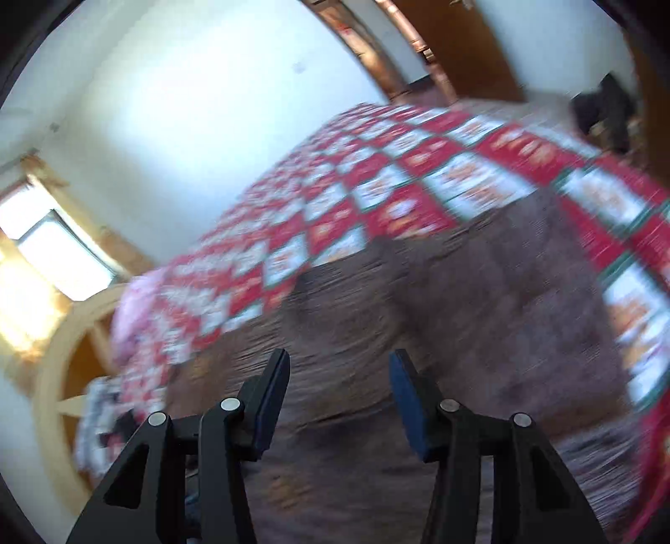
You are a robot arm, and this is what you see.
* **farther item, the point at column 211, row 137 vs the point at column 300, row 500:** point at column 211, row 137
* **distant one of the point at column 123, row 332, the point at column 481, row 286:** point at column 123, row 332
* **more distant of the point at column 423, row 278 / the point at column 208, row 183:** point at column 208, row 183
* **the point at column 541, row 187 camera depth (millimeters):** 174
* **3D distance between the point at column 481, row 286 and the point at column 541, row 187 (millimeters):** 132
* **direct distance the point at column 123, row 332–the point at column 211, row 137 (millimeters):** 1679
